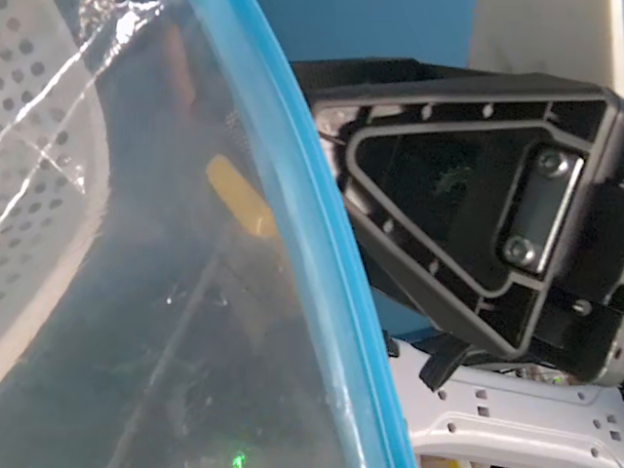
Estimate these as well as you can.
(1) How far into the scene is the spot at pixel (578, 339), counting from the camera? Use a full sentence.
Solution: The distance from the camera to the spot at pixel (578, 339) is 18.8 cm.
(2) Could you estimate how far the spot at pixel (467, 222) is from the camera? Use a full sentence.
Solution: Looking through the camera, the spot at pixel (467, 222) is about 18.5 cm away.
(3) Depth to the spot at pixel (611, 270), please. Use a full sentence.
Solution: In this image, the depth of the spot at pixel (611, 270) is roughly 18.0 cm.
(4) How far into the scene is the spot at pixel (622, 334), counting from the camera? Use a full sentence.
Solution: From the viewpoint of this photo, the spot at pixel (622, 334) is 18.5 cm away.
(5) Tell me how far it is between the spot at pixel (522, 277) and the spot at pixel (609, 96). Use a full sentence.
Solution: Measured point to point, the spot at pixel (522, 277) and the spot at pixel (609, 96) are 4.9 cm apart.
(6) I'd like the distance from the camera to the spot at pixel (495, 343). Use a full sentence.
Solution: In this image, the depth of the spot at pixel (495, 343) is roughly 18.1 cm.
